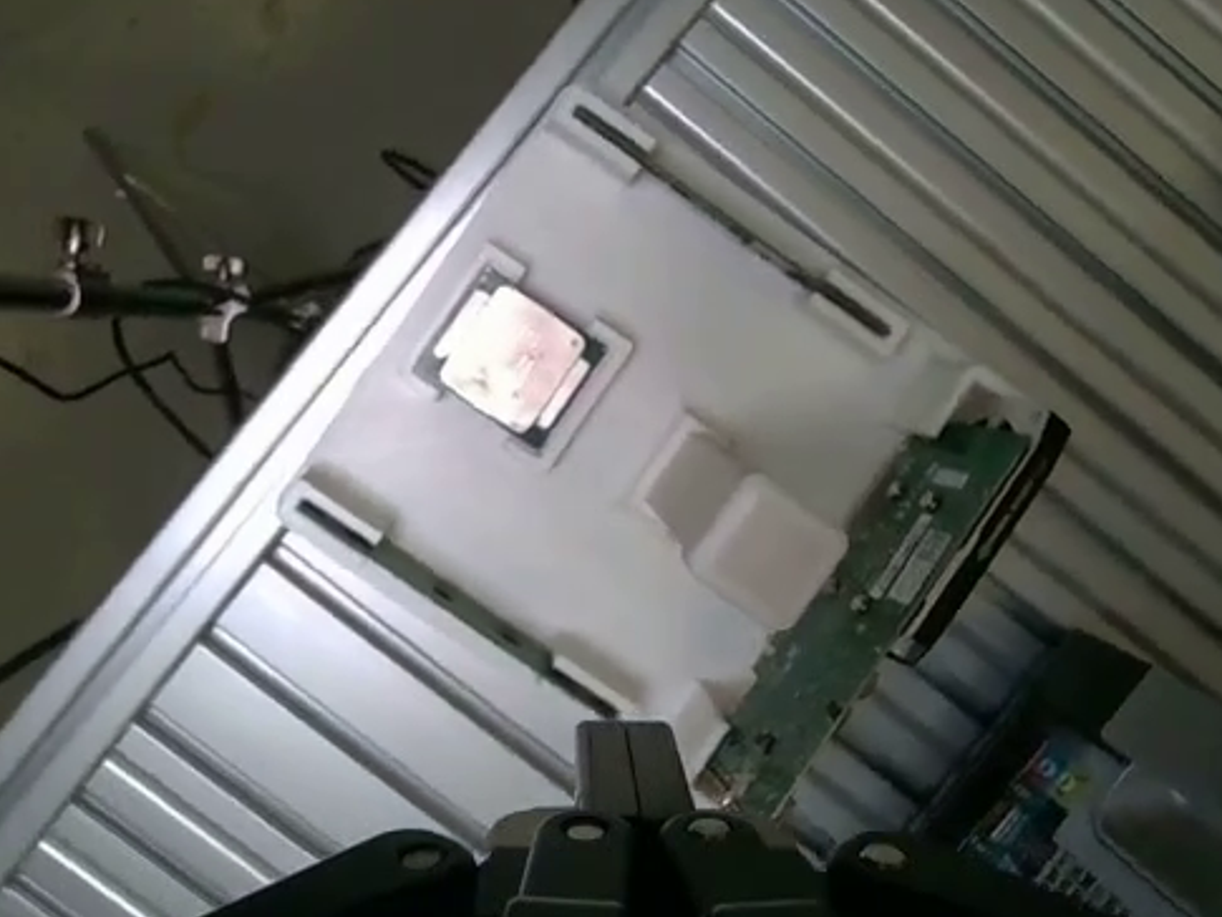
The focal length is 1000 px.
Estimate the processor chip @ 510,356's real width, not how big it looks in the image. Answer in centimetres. about 5.1 cm
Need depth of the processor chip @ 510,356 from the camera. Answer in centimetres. about 34.9 cm
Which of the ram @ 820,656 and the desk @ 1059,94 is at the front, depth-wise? the ram
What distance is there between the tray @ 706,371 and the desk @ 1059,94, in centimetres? about 17.4 cm
